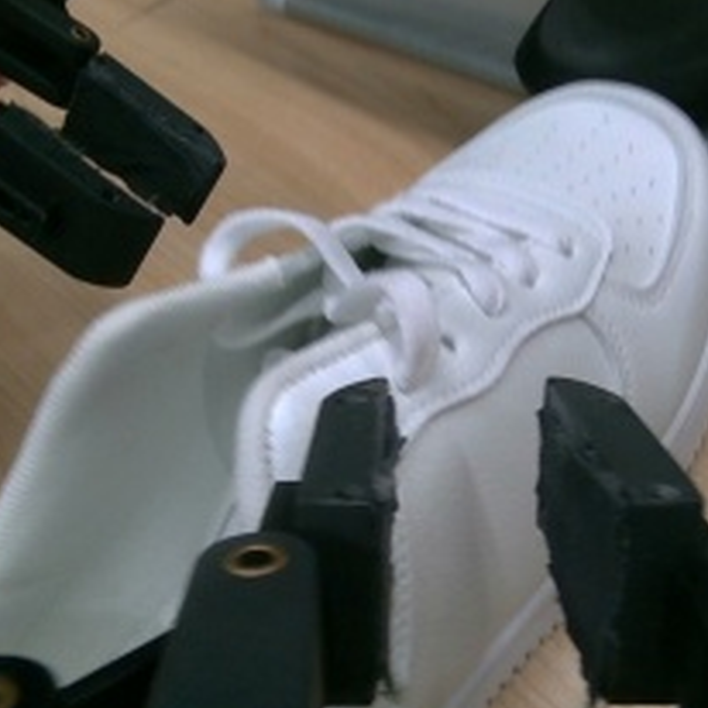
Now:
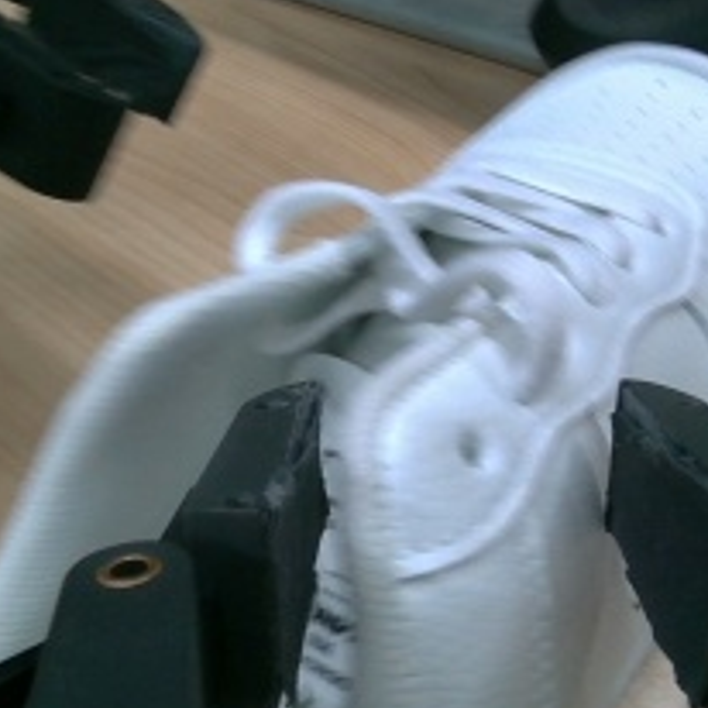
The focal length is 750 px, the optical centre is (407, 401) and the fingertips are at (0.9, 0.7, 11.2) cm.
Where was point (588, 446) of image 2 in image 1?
[464, 434]
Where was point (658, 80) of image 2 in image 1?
[603, 117]
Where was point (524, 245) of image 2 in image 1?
[443, 264]
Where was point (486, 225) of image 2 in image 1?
[417, 245]
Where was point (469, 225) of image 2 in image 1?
[404, 244]
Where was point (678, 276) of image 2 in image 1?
[577, 293]
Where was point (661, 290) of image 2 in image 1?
[557, 304]
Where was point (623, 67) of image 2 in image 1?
[574, 104]
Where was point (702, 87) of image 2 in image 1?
[642, 124]
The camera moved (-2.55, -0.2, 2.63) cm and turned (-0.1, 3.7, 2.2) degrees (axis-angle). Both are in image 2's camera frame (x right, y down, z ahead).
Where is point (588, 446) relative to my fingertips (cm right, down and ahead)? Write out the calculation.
In image 1: (464, 434)
Lens distortion: small
Without the rotation = (464, 434) rotated by (0.1, -3.7, -2.2) degrees = (417, 431)
Parallax in x = 417 - 588 = -171 px
Pixels from centre = 417 - 407 = 10 px
Depth = (focal length * move right - pixels from centre * move ahead) / parallax = (750 * (-2.55) - 10 * 2.63) / (-171) = (-1912.5 - 26.3) / (-171) = -1938.8 / (-171) = 11.3 cm
Right of the camera = (x - centre x) * depth / focal length = (588 - 407) * 11.3 / 750 = 2.7 cm
Down from the camera = (y - centre y) * depth / focal length = (446 - 401) * 11.3 / 750 = 0.7 cm
Offset = (right, down, depth) - fingertips = (2.7, 0.7, 11.3) - (0.9, 0.7, 11.2) = (1.8, 0.0, 0.1) cm
Would closing now pinch that exact spot? yes
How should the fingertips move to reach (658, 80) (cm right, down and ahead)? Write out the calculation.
In image 1: (603, 117)
Lens distortion: small
Without the rotation = (603, 117) rotated by (0.1, -3.7, -2.2) degrees = (541, 113)
Parallax in x = 541 - 658 = -117 px
Pixels from centre = 541 - 407 = 134 px
Depth = (focal length * move right - pixels from centre * move ahead) / parallax = (750 * (-2.55) - 134 * 2.63) / (-117) = (-1912.5 - 352.42) / (-117) = -2264.92 / (-117) = 19.4 cm
Right of the camera = (x - centre x) * depth / focal length = (658 - 407) * 19.4 / 750 = 6.5 cm
Down from the camera = (y - centre y) * depth / focal length = (80 - 401) * 19.4 / 750 = -8.3 cm
Offset = (right, down, depth) - fingertips = (6.5, -8.3, 19.4) - (0.9, 0.7, 11.2) = (5.6, -9.0, 8.2) cm
Would closing now pinch that exact spot? no
